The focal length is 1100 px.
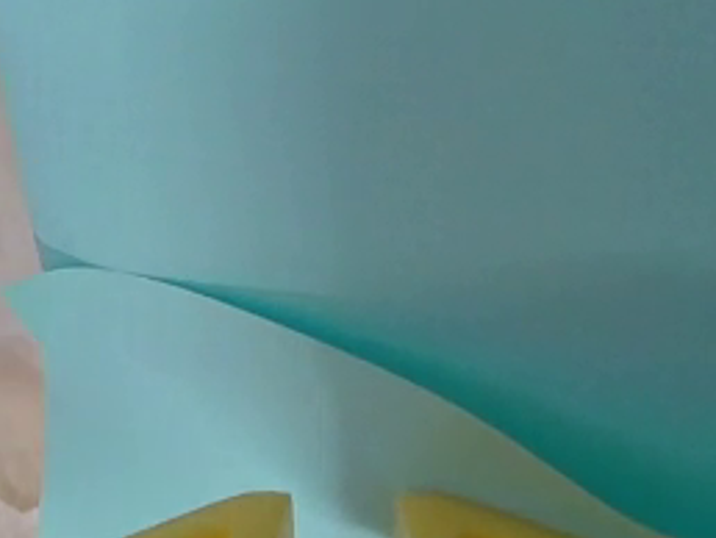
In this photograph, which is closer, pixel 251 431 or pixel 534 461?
pixel 534 461

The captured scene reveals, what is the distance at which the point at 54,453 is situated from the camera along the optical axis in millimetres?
138

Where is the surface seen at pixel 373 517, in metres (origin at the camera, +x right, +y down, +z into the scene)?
(0.001, 0.021, 0.098)

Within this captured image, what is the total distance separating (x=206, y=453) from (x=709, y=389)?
0.06 meters

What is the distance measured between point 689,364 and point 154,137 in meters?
0.05

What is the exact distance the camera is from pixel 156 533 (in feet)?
0.27

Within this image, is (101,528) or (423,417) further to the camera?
(101,528)

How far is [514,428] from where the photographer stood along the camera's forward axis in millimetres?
83

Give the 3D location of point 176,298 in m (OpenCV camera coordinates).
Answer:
(-0.018, 0.003, 0.107)

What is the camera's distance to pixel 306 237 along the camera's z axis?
92 mm

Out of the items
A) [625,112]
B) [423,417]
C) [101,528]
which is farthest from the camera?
[101,528]

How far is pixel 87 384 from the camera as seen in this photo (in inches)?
4.95

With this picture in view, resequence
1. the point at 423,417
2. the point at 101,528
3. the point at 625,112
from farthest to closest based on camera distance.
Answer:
1. the point at 101,528
2. the point at 423,417
3. the point at 625,112

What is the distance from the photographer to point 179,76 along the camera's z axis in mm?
95

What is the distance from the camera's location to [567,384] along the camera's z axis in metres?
0.08

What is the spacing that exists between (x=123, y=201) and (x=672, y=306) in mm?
59

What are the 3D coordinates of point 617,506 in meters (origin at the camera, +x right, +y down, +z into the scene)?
(0.018, 0.016, 0.079)

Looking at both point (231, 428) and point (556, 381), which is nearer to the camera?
point (556, 381)

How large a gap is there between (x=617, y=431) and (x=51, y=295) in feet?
0.23

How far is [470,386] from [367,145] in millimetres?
20

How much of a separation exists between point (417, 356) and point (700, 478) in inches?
0.93

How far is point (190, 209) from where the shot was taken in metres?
0.10

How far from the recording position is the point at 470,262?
0.08 m
